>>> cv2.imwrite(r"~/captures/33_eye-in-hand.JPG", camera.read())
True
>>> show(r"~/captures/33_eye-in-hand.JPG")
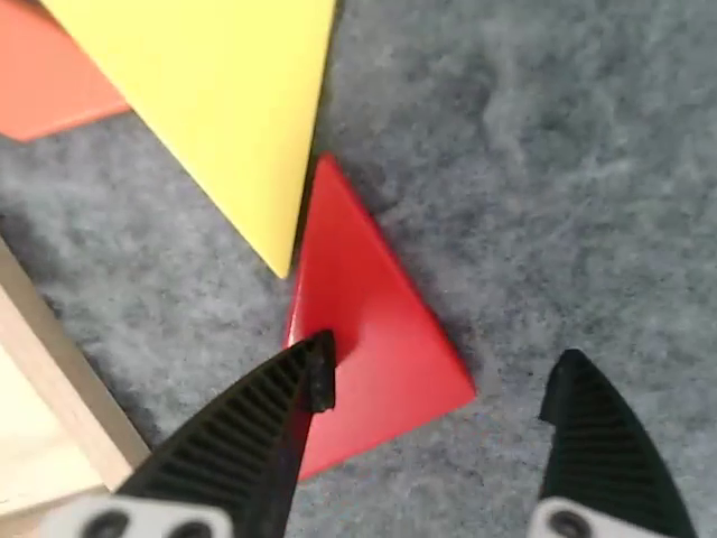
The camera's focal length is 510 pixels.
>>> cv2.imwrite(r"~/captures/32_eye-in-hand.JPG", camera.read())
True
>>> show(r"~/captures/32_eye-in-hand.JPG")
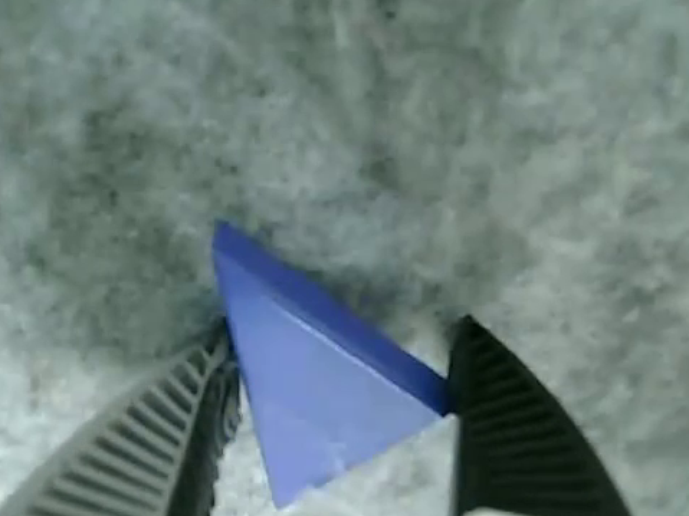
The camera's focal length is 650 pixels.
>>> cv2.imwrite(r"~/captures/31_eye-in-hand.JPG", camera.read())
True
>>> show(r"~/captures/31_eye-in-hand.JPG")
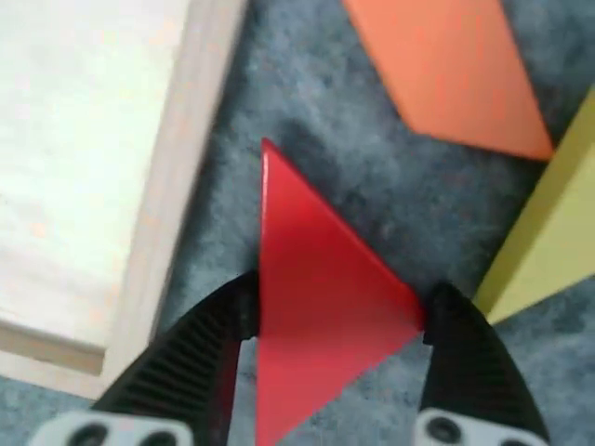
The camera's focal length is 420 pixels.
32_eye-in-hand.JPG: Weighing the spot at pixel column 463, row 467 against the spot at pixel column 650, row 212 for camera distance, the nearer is the spot at pixel column 463, row 467.
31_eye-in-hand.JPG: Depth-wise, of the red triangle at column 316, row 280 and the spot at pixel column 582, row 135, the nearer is the spot at pixel column 582, row 135.
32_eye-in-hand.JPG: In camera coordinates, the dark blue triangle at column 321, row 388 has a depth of 10.7 cm.
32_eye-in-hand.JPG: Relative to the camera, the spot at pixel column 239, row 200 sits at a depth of 9.8 cm.
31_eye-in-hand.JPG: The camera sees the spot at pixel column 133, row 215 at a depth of 11.3 cm.
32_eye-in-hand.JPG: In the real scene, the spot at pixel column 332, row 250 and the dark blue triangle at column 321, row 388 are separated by 2.3 cm, point to point.
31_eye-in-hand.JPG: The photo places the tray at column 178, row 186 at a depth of 10.5 cm.
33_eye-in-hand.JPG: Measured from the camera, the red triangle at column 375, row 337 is 12.6 cm away.
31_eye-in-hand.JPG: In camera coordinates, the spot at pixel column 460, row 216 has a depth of 11.3 cm.
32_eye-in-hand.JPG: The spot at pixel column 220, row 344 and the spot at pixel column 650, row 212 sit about 7.7 cm from each other.
